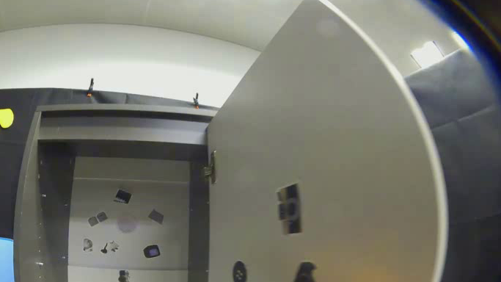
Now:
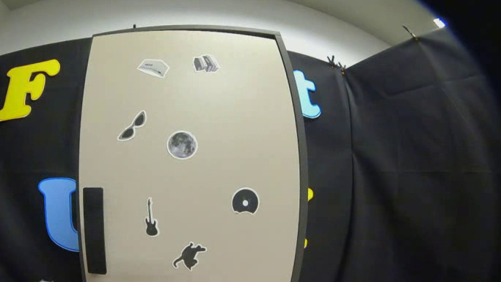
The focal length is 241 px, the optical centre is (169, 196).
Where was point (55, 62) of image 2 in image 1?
[9, 113]
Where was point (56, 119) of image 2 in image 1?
[4, 174]
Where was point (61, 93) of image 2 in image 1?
[10, 149]
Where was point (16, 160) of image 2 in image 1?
out of view
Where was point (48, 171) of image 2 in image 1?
out of view
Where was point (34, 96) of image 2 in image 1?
out of view
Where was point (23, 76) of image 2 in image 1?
out of view
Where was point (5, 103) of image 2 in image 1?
out of view
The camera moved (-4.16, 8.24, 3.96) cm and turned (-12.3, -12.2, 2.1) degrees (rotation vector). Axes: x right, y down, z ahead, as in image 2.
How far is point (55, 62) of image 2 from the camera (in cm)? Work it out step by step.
In image 1: (9, 113)
Lens distortion: too large to triangulate
Depth ≈ 73.1 cm
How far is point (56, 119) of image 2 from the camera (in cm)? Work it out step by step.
In image 1: (4, 174)
Lens distortion: too large to triangulate
Depth ≈ 74.1 cm
